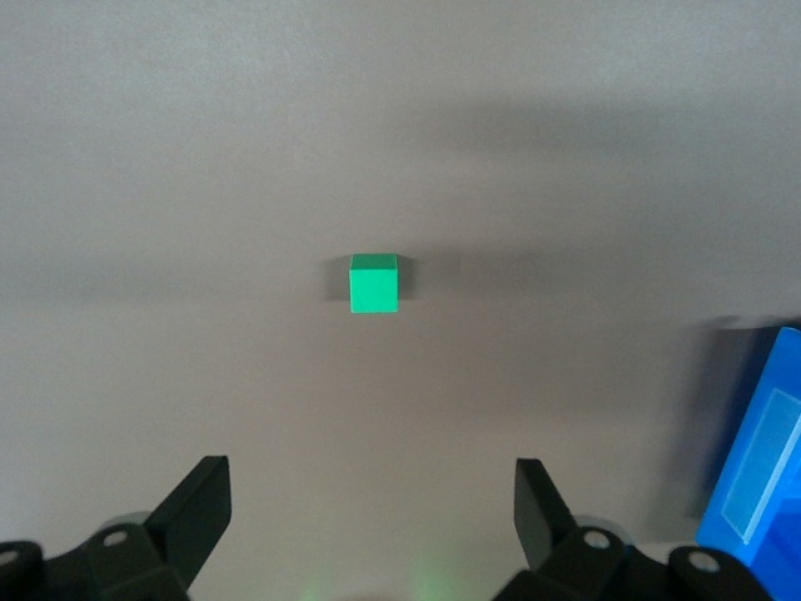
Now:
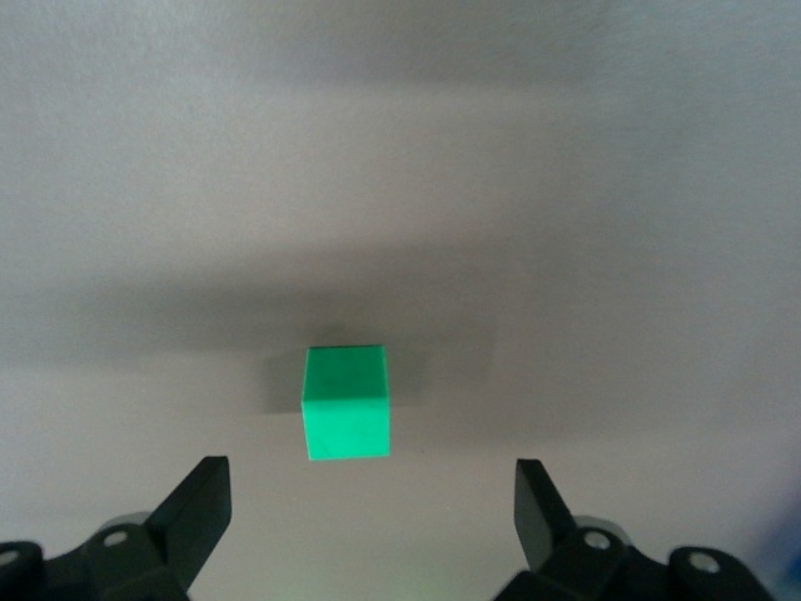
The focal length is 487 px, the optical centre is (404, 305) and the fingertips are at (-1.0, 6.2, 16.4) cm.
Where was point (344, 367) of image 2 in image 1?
[375, 258]
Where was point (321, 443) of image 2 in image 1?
[358, 300]
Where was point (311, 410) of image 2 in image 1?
[356, 274]
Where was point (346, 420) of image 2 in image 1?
[374, 282]
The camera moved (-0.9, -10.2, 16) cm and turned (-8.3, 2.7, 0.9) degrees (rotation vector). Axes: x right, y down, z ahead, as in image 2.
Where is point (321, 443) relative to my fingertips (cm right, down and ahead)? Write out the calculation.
Match in image 1: (358, 300)
Lens distortion: small
With the camera's turn undone = (358, 300) rotated by (8.3, -2.7, -0.9) degrees = (333, 230)
Shift in y = 230 - 443 = -213 px
Pixels from centre = 230 - 305 = -75 px
Depth = (focal length · move down - pixels from centre · move ahead) / shift = (487 · (-10.2) - (-75) · 16) / (-213) = (-4967.4 - (-1200)) / (-213) = -3767.4 / (-213) = 17.7 cm
Right of the camera = (x - centre x) · depth / focal length = (321 - 404) · 17.7 / 487 = -3.0 cm
Down from the camera = (y - centre y) · depth / focal length = (443 - 305) · 17.7 / 487 = 5.0 cm
Offset = (right, down, depth) - fingertips = (-3.0, 5.0, 17.7) - (-1.0, 6.2, 16.4) = (-2.0, -1.2, 1.3) cm
If I closed now, would that point be between the fingertips? maybe
